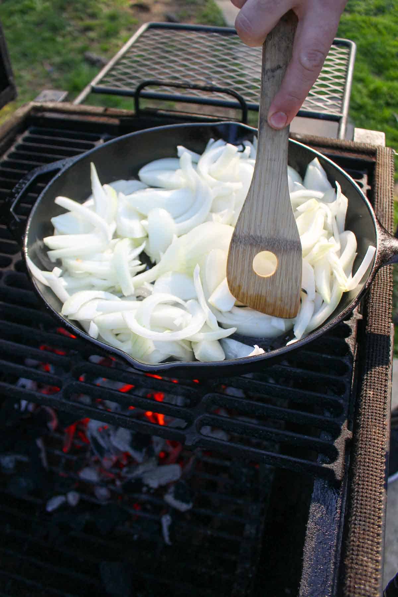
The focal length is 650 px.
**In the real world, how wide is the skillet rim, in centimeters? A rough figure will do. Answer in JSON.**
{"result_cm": 28}

